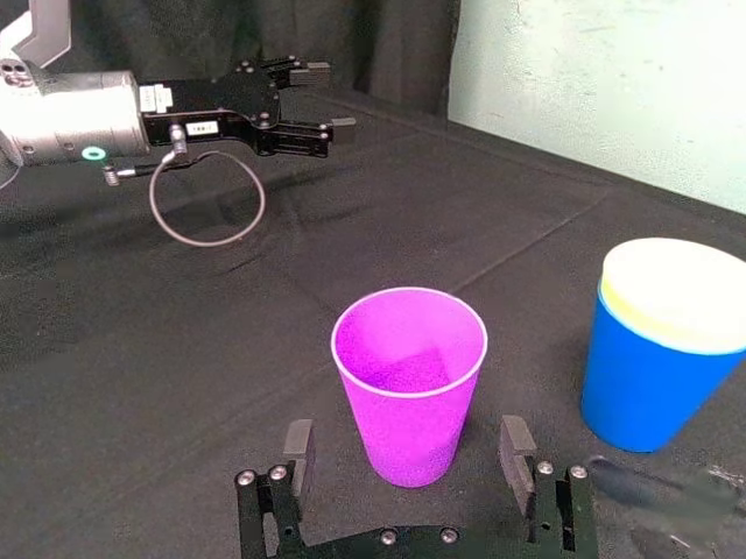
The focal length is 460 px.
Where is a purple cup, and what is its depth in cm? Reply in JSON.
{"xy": [408, 344], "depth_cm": 23.0}
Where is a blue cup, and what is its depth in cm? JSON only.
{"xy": [659, 360], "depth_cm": 18.4}
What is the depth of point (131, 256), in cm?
40.2
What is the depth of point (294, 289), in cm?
35.4
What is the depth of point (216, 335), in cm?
31.6
